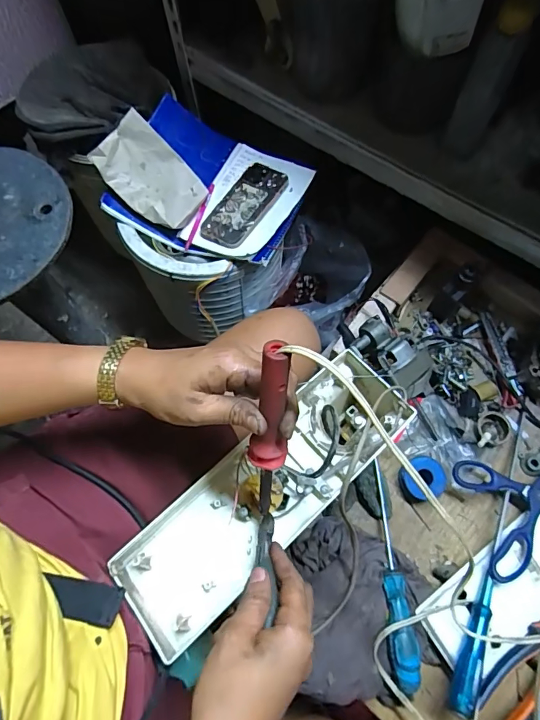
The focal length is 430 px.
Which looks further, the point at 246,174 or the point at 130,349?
the point at 246,174

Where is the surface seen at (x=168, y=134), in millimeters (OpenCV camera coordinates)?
(-174, -391, 724)

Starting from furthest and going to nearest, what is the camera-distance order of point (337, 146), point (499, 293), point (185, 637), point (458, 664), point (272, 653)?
point (337, 146) > point (499, 293) > point (458, 664) > point (185, 637) > point (272, 653)

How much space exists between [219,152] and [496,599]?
0.79 m

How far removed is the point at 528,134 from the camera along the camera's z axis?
0.58 meters

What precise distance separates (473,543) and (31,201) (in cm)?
65.6

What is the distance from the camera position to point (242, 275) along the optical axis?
0.71m

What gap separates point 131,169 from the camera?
0.67 metres

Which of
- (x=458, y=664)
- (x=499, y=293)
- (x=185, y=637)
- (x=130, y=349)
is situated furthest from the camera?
(x=499, y=293)

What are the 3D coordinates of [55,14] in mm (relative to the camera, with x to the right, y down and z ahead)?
(-398, -644, 774)

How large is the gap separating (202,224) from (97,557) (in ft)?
1.64

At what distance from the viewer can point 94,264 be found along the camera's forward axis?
1.08 metres

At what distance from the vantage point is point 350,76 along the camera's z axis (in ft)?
2.18

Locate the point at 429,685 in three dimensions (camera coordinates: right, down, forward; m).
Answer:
(0.183, 0.367, 0.512)

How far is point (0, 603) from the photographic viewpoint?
0.843ft

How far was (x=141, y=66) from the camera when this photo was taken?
79.6 cm

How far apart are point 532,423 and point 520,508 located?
4.76 inches

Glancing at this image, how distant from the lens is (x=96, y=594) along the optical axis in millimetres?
323

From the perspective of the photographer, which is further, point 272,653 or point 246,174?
point 246,174

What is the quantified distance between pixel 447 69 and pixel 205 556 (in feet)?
2.36

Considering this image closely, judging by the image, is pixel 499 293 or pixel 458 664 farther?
pixel 499 293

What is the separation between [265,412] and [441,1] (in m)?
0.56

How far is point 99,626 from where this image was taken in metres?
0.32
